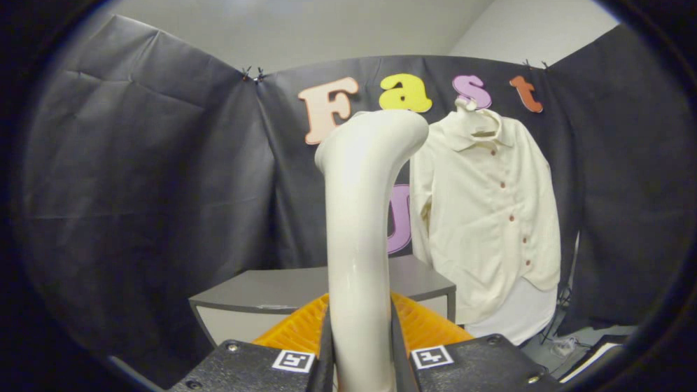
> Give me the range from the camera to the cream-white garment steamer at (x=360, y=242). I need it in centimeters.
Approximately 11.8cm.
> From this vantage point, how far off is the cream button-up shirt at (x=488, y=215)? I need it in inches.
Around 18.8in.
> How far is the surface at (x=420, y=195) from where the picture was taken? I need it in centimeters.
50.3cm from the camera.
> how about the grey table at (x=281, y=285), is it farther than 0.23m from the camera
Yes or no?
Yes
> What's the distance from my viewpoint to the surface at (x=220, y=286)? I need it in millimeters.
Maybe 440mm.
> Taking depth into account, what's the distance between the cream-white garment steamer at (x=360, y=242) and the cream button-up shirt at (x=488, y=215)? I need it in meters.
I get 0.488m.
